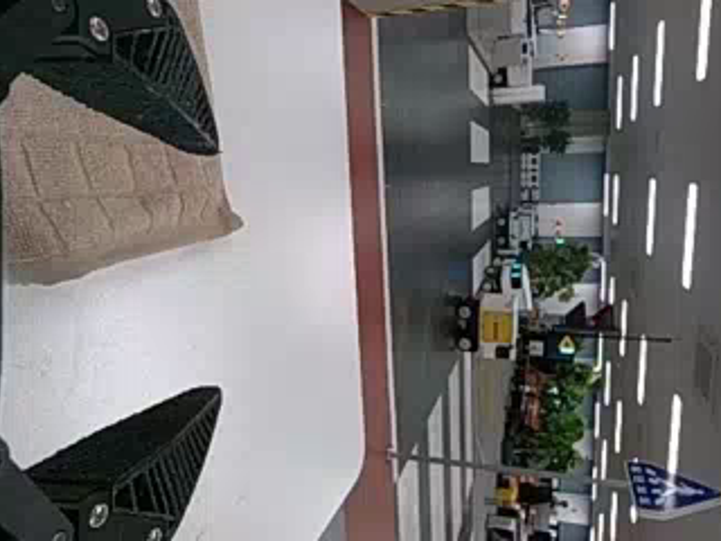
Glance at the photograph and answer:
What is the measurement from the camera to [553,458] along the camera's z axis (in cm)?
946.8

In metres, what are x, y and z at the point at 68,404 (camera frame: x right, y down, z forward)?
(-0.156, 0.072, 0.280)

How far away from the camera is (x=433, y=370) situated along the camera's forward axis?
4.702 meters

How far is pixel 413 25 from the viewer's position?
12.712 ft

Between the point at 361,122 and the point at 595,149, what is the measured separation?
38.470ft

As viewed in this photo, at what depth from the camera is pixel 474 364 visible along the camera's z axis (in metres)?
6.681

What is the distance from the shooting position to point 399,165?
11.876 ft

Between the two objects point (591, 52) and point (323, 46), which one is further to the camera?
point (591, 52)

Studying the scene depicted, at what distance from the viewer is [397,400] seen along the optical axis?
3.691 meters

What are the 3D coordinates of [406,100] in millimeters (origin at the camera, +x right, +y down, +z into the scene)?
(365, -1315, 3754)

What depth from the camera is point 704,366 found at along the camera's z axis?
16.259 ft

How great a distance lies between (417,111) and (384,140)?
0.962 m

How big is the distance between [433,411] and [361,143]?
9.296 feet

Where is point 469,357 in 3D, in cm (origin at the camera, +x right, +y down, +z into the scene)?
(144.7, 114.2, 632.9)

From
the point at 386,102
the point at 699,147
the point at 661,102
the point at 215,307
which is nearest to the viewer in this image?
the point at 215,307

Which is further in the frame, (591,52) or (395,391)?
(591,52)

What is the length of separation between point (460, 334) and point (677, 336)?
9.696 feet

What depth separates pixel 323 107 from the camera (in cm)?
54.6

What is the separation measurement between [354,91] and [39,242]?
9.135 ft

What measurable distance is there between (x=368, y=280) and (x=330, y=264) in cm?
254.0

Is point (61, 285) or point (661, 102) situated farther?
point (661, 102)

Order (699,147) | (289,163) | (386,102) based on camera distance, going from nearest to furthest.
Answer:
(289,163), (386,102), (699,147)

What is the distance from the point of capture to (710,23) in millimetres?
4857
